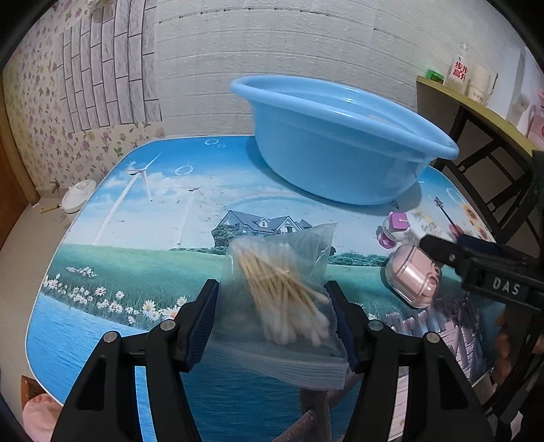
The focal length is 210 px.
The range from the camera to the spot at pixel <248, 256> is 13.7 centimeters.
The range from the camera to the spot at pixel <188, 395> is 7.9 centimeters.
The range from the camera to the spot at pixel <309, 148> is 14.7 centimeters.
